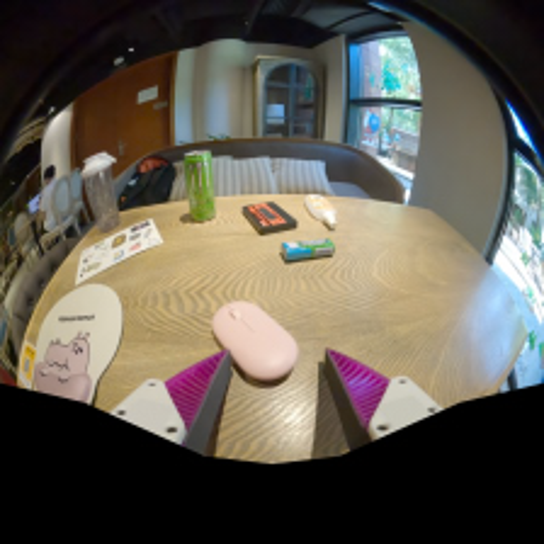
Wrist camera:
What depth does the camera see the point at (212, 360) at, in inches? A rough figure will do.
about 5 in

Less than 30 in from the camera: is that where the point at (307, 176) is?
nope

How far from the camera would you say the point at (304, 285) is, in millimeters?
about 288 mm

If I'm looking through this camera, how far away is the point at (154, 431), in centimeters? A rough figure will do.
about 5 cm

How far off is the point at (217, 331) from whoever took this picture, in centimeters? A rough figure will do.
about 21 cm

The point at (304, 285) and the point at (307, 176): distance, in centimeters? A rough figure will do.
about 105 cm

